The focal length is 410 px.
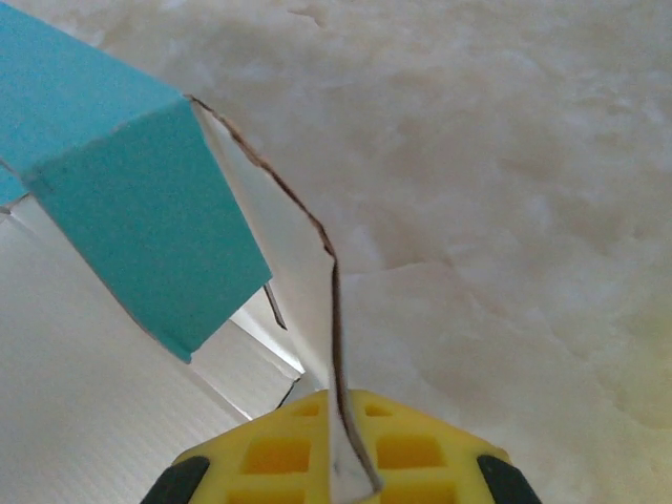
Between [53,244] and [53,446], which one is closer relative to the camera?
[53,446]

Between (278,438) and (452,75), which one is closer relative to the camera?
(278,438)

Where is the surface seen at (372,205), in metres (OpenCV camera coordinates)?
(0.018, -0.026, 0.209)

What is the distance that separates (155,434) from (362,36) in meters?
0.242

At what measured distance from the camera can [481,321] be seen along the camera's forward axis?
18.3cm

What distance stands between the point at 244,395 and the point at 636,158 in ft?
0.722

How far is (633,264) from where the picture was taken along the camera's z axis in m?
0.184

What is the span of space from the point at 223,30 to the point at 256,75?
47 millimetres

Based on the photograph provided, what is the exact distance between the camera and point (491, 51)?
0.234 m

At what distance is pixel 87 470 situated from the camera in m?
0.180

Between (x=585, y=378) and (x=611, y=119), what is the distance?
5.25 inches

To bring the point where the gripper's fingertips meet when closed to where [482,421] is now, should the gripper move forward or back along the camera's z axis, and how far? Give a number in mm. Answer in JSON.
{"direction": "forward", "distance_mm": 76}

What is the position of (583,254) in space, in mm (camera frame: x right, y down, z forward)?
(113, -1, 188)

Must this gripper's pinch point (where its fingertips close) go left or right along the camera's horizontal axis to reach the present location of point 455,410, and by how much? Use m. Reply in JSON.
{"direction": "right", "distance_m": 0.049}

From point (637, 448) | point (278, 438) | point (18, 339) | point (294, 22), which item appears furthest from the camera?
point (294, 22)

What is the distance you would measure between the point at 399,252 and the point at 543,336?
0.239 ft

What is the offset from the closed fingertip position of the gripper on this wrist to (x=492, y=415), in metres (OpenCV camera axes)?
(0.064, 0.030, 0.076)

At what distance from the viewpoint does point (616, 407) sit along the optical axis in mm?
165

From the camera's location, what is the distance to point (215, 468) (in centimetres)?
6.1

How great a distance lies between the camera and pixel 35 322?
208mm

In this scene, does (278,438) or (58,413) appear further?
(58,413)

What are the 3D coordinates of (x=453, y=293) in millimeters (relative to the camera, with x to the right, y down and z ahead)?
(53, 17, 189)

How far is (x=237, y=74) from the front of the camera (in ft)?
0.818

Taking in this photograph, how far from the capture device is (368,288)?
0.194 metres

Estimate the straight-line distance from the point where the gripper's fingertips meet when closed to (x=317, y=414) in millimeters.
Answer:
15

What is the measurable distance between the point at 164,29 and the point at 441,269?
9.36 inches

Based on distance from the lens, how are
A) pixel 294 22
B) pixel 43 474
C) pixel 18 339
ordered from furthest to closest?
pixel 294 22, pixel 18 339, pixel 43 474
